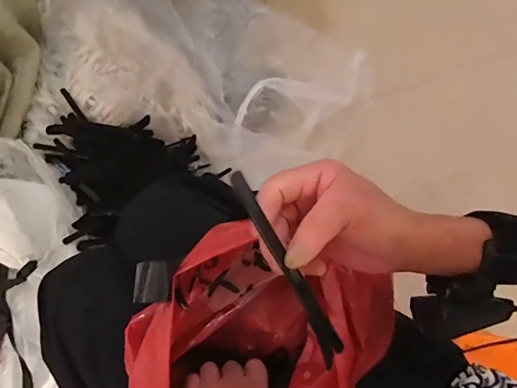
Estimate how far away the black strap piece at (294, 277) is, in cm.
26.9
